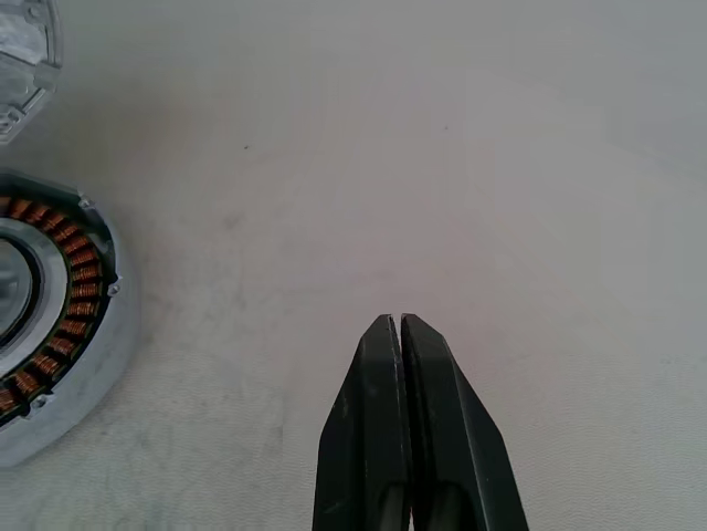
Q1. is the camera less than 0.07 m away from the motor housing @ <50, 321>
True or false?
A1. False.

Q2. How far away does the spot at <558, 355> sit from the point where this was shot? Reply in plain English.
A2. It's roughly 0.156 m from the lens.

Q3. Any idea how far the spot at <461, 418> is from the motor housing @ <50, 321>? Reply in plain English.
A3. It comes to 0.119 m.

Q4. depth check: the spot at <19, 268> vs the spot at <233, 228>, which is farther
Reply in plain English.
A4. The spot at <233, 228> sits farther back.

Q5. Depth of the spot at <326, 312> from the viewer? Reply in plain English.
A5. Roughly 0.153 m.

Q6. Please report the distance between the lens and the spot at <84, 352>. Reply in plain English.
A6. The camera is 0.121 m from the spot at <84, 352>.

